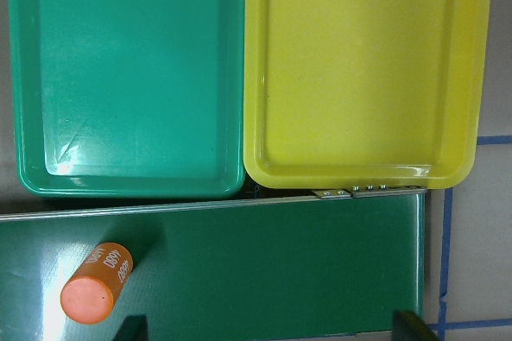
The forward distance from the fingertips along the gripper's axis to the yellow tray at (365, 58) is 32.3 cm.
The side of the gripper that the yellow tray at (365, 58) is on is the right.
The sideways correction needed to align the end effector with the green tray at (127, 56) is 13.7 cm to the left.
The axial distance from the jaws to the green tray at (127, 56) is 31.1 cm.
